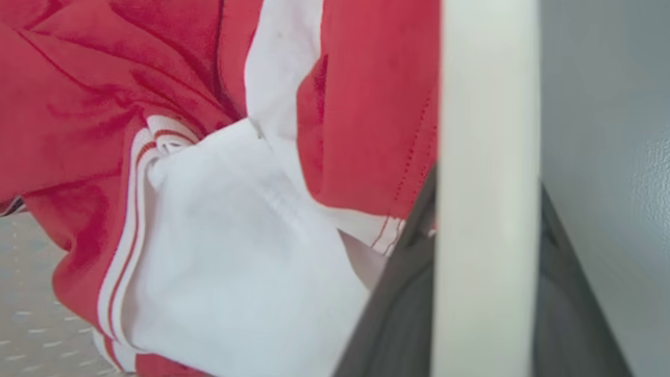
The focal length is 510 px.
> how much behind pixel x=325, y=137 is pixel x=56, y=48
About 1.9 inches.
> Is pixel x=105, y=103 less than 10 inches away from where the picture was taken? Reply YES or NO.
YES.
> If you stretched a string from pixel x=105, y=103 straight to pixel x=299, y=347, how long would it be?
About 4.5 inches.
> Check the photo: how much farther is pixel x=19, y=189 than pixel x=299, y=347?
About 1.3 inches.
> What is the depth value of pixel x=90, y=173?
About 8.5 inches.
> the camera and pixel x=134, y=328 less than 20 inches apart? Reply YES or NO.
YES.
> how far is it pixel x=90, y=173 to pixel x=56, y=48
About 1.9 inches.
> Estimate the distance that separates pixel x=134, y=328 and pixel x=19, y=189.
About 2.7 inches.
